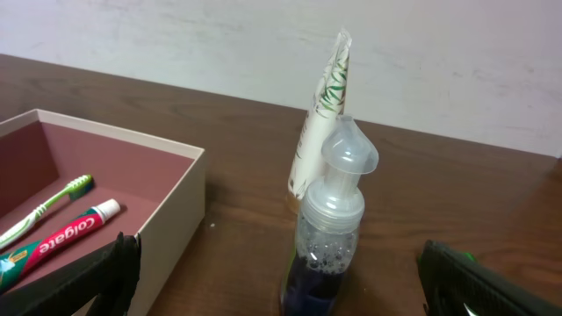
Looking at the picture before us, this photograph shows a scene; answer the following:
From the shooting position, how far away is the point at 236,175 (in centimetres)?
39.3

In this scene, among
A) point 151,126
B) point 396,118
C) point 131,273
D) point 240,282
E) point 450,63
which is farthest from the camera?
point 396,118

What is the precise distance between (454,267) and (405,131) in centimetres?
55.8

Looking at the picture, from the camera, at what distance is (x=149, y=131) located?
1.486 feet

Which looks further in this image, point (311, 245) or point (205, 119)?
point (205, 119)

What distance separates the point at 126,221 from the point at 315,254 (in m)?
0.22

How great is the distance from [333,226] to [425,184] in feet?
1.08

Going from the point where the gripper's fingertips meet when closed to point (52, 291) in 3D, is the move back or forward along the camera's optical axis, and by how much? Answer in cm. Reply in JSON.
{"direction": "back", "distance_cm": 3.2}

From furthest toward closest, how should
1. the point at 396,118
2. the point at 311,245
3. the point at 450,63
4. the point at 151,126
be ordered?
1. the point at 396,118
2. the point at 450,63
3. the point at 151,126
4. the point at 311,245

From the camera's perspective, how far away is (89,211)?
0.28 m

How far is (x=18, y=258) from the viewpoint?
231 mm

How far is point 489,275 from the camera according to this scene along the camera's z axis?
67 millimetres

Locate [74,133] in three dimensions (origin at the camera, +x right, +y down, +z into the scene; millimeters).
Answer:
(-212, -24, 293)

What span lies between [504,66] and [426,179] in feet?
0.83

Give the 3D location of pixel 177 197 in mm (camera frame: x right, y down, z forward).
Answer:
(-81, 33, 230)

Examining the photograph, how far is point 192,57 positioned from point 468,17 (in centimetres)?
48.9

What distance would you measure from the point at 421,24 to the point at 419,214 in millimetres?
317

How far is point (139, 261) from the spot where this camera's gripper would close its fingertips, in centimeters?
4.8

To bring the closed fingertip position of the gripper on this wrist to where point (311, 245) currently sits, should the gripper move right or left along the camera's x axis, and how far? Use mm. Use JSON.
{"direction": "right", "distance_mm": 21}

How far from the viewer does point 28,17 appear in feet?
1.84

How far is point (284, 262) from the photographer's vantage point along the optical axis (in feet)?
0.95

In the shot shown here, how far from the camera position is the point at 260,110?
1.859 ft

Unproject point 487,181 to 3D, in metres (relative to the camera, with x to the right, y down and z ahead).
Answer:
(0.349, 0.041, 0.470)

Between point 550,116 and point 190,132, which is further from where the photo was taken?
point 550,116

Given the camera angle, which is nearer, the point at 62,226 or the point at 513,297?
the point at 513,297

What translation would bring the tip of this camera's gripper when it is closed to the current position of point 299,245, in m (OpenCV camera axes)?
(0.014, 0.024, 0.094)

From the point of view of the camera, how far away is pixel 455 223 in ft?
1.23
